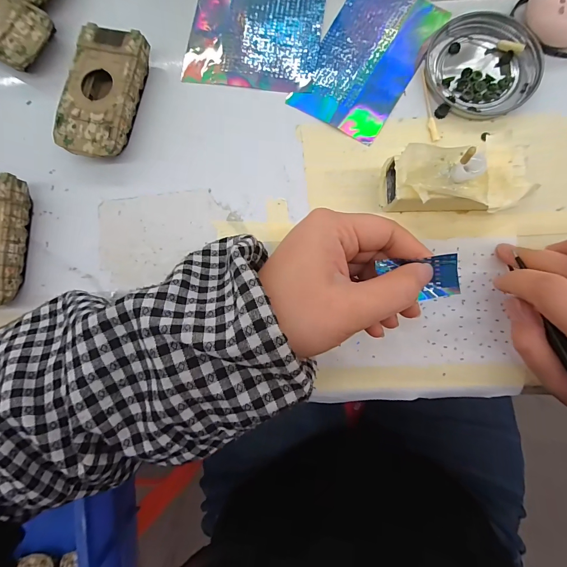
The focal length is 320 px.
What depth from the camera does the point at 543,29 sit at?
211 mm

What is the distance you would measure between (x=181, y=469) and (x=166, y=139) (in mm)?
740

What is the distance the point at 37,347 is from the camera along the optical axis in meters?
0.19

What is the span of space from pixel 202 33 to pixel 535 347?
12.57 inches

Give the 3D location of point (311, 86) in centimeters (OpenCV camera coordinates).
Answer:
(2.2, -15.3, 23.4)

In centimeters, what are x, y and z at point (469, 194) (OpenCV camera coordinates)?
(11.6, -5.7, 19.5)

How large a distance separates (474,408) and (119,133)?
47.1 cm

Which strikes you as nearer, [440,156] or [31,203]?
[440,156]

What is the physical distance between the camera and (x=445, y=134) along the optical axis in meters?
0.23

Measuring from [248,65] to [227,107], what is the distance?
39mm

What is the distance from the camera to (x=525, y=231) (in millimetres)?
221

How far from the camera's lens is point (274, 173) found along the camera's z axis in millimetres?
235

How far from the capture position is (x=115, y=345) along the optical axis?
0.520 feet

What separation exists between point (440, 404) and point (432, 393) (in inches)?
8.48

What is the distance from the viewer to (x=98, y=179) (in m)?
0.24

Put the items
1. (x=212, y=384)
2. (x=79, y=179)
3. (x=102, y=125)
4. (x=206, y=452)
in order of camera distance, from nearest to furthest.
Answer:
(x=212, y=384), (x=206, y=452), (x=102, y=125), (x=79, y=179)

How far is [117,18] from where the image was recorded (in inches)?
10.29

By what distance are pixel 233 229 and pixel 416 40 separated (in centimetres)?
20.0

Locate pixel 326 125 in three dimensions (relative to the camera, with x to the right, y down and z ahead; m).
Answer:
(0.033, -0.122, 0.233)

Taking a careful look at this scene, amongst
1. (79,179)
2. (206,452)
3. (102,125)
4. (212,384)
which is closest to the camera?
(212,384)

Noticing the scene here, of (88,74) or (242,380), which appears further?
(88,74)

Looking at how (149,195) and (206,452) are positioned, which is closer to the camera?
(206,452)

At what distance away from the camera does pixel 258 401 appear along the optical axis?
0.15m
